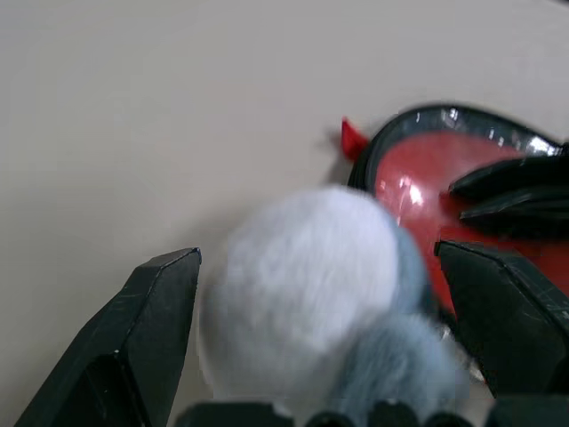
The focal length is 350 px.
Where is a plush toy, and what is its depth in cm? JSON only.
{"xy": [316, 307], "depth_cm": 8.2}
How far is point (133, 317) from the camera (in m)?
0.06
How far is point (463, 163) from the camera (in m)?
0.22
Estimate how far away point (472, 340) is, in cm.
8.4
